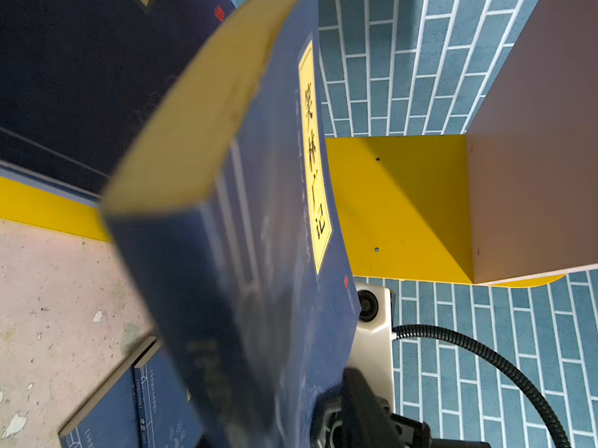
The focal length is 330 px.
**How far apart sideways are the gripper tips and the book @ (98, 435), and in what direction, in cm? No need to be exact. Reply in plain English.**
Something like 19 cm left.

**Along the gripper's own up/down axis, how far is the book @ (98, 435) from the gripper's pointing line, in cm? No need to be exact. Reply in plain English.**
Target offset 25 cm down.

**10 cm forward along the gripper axis — would that still leave it short of the book @ (98, 435)? Return a boolean.**
True

